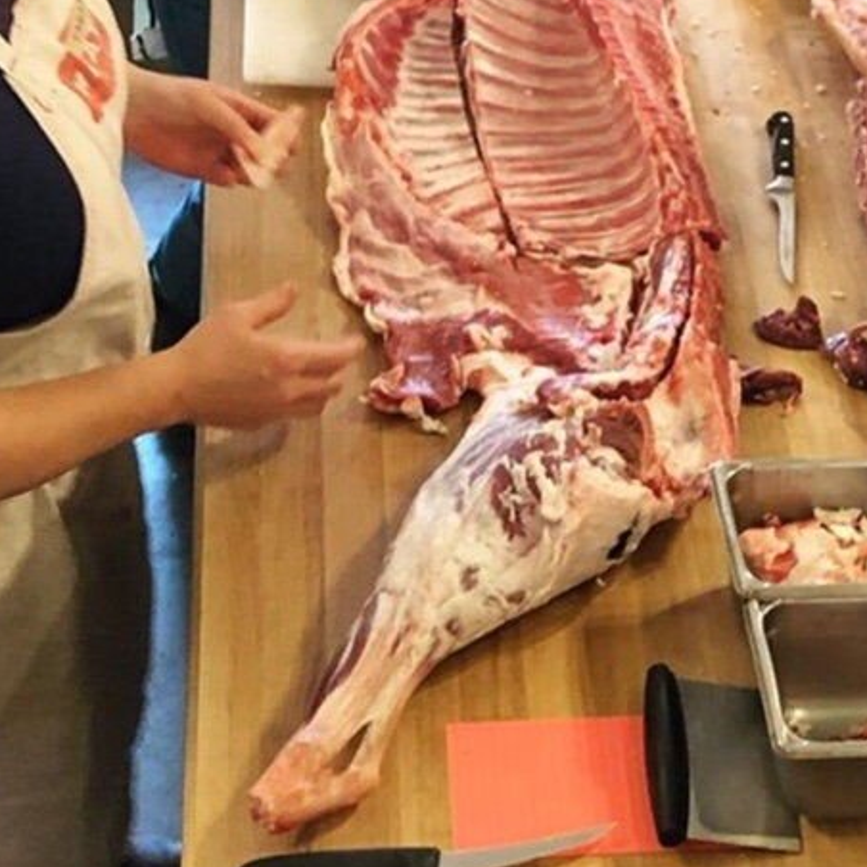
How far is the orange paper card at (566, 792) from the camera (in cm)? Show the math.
Opposite edges: (447, 782), (647, 782)
Physical span across the line of sight ≈ 14.4 cm
Apparent span = 647 - 447 = 200 px
Focal length ≈ 2190 px
Distance from the camera = focal length * physical span / apparent span = 2190 * 14.4 / 200 = 157.7 cm
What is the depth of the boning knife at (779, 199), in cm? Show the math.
Opposite edges: (781, 110), (783, 283)
Physical span across the line of sight ≈ 17.4 cm
Apparent span = sqrt((783 - 781)^2 + (283 - 110)^2) = 173 px
Distance from the camera = focal length * physical span / apparent span = 2190 * 17.4 / 173 = 220.3 cm
